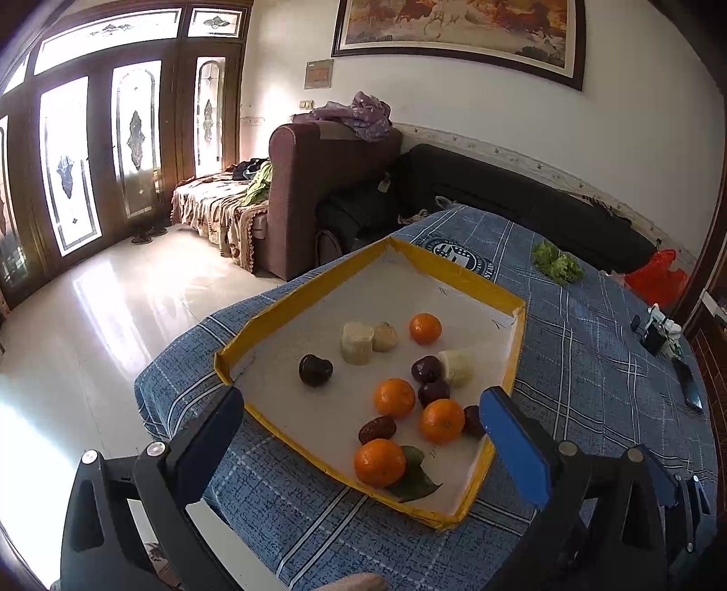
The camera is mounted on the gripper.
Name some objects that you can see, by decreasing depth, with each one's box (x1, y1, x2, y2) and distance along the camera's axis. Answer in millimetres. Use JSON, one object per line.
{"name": "black leather sofa", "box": [317, 144, 656, 273], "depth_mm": 1341}
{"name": "purple cloth", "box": [293, 91, 391, 142], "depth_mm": 1230}
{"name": "green leafy vegetable", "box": [533, 240, 583, 286], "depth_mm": 508}
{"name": "yellow-edged white tray", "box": [215, 237, 525, 529], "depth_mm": 388}
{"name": "peeled white vegetable piece", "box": [373, 322, 398, 352], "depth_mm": 284}
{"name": "peeled white vegetable piece", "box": [340, 322, 374, 366], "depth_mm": 255}
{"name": "peeled white vegetable piece", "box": [437, 350, 473, 387], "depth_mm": 249}
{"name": "brown dried date", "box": [359, 416, 397, 445], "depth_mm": 204}
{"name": "green leaf", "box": [387, 446, 442, 502], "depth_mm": 171}

